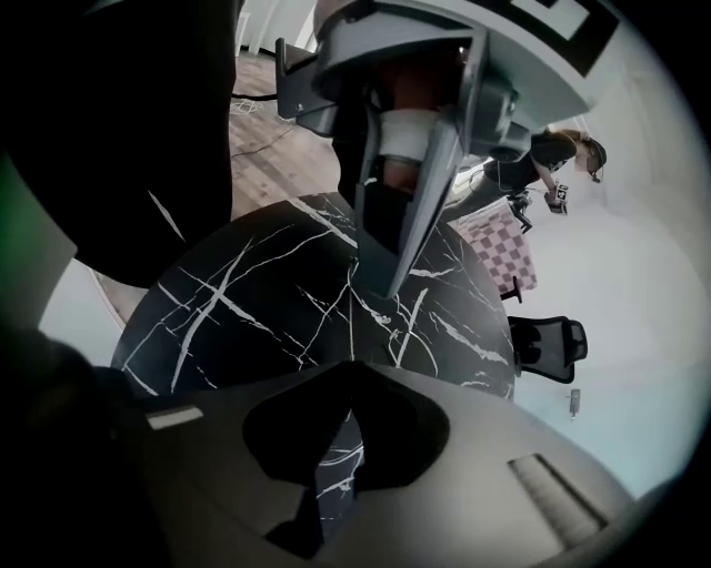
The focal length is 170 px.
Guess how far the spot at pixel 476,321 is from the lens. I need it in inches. That's 10.8 inches.
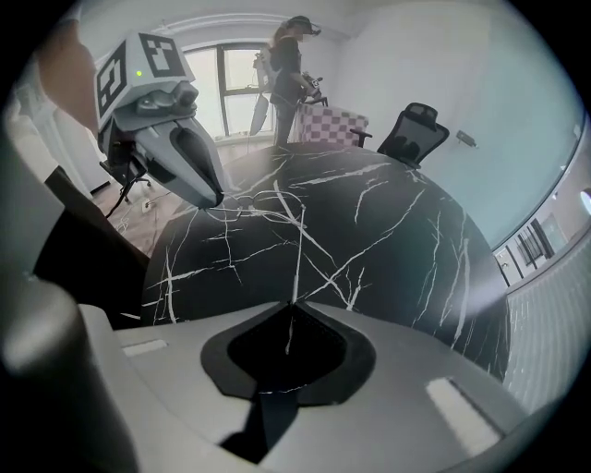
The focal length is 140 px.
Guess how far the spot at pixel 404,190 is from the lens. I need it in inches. That's 11.4 inches.
